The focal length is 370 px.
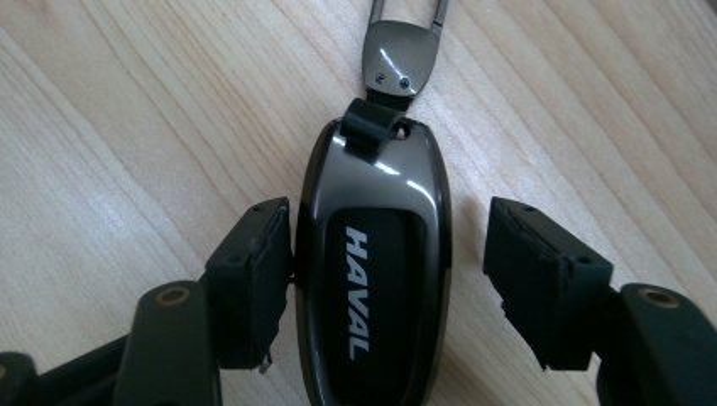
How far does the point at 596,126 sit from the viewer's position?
0.364ft

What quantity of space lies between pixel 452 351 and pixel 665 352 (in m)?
0.068

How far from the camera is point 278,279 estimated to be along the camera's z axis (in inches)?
3.11

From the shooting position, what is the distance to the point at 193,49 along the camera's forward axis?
0.363 feet

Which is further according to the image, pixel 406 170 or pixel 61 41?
pixel 61 41

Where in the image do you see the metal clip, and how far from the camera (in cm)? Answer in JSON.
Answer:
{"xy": [403, 51], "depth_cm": 10.1}

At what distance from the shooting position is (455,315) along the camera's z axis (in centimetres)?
11.2

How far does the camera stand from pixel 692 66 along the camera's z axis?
0.363ft

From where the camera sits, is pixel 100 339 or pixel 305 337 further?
pixel 100 339

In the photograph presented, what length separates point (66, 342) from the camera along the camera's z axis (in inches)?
4.44

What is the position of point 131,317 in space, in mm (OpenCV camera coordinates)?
(-70, 35, 113)

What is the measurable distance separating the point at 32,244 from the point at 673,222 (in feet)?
0.645

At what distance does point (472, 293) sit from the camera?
4.41 inches

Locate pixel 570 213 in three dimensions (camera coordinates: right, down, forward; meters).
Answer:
(0.065, 0.003, 0.112)

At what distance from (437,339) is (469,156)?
5.6 centimetres

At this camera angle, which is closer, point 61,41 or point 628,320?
point 628,320

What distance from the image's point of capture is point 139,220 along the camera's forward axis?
112 millimetres

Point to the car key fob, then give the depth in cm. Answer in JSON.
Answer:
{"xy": [377, 271], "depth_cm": 8.1}

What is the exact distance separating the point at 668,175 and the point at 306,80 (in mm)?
114
